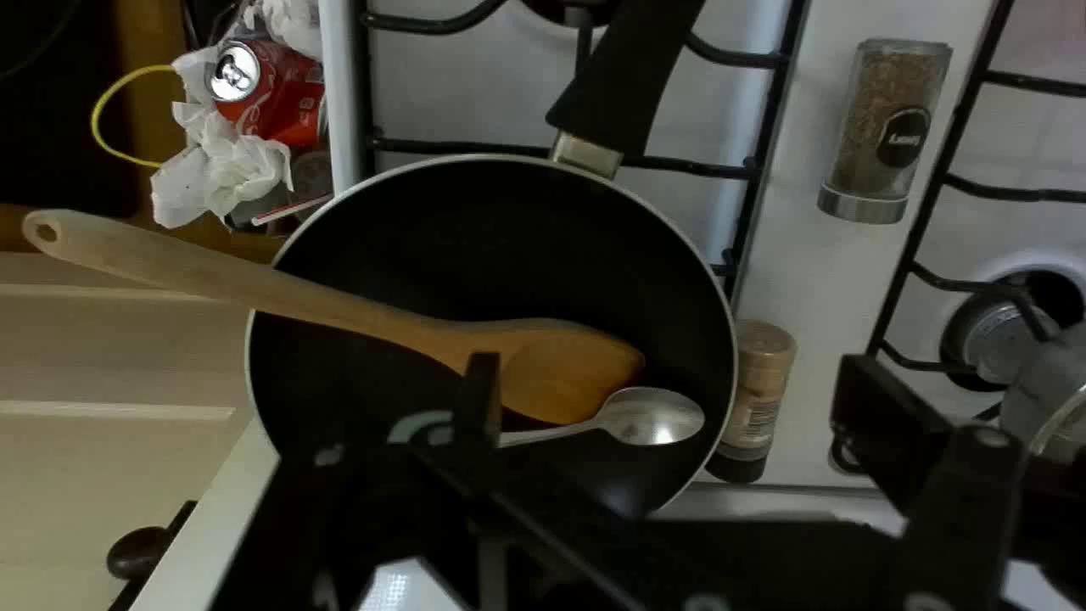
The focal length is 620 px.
If the camera had to face away from the spice bottle located at (767,344), which way would it rotate, right or left? -> left
If the image were rotated a full 360 degrees, which side would the spice bottle located at (767,344) be on, left or right? -> right
